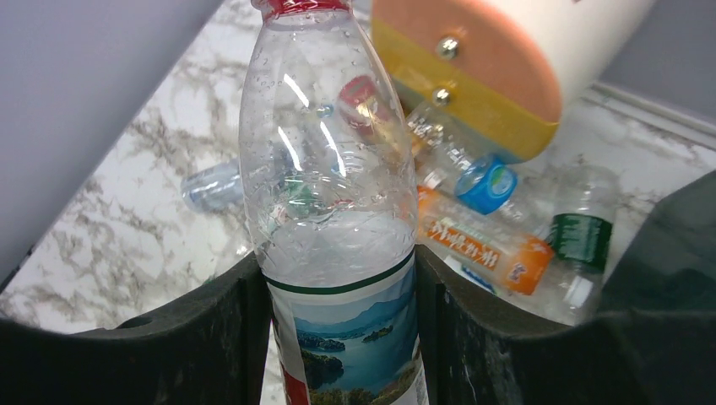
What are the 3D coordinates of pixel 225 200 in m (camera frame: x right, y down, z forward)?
(-0.200, -0.007, 0.540)

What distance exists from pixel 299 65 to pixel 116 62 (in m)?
0.643

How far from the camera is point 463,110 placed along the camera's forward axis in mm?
399

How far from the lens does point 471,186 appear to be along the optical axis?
0.415 m

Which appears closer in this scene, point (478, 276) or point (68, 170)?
point (478, 276)

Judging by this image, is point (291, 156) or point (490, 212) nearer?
point (291, 156)

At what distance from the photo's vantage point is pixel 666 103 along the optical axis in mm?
477

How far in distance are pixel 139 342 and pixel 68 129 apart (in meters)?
0.694

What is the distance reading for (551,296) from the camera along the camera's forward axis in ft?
1.292

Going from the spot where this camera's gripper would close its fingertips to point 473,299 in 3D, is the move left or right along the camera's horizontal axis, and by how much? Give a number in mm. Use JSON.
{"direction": "right", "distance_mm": 34}

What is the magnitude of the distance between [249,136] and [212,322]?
0.059 metres

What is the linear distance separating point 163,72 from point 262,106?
68.3 centimetres

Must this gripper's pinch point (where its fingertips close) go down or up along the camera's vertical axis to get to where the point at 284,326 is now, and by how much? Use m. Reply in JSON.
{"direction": "down", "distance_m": 0.020}

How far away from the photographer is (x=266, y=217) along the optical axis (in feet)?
0.366

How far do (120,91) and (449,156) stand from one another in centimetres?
56.5

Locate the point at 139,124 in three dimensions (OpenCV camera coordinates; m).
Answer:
(-0.373, -0.136, 0.612)

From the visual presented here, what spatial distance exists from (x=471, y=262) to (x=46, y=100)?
2.094ft

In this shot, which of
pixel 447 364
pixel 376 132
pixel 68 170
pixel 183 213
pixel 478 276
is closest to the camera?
pixel 447 364

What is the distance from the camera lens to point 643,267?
1.334ft

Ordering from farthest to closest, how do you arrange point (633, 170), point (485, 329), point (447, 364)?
point (633, 170) > point (447, 364) > point (485, 329)

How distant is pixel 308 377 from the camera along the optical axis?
11.4cm

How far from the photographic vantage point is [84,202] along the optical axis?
58.9cm

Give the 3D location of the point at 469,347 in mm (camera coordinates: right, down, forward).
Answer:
(21, 28, 72)

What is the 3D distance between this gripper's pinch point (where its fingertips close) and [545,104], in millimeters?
249

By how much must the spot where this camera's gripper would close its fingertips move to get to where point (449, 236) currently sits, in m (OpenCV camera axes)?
(0.107, 0.017, 0.265)

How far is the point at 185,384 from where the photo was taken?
66 millimetres

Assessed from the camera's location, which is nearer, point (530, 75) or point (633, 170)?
point (530, 75)
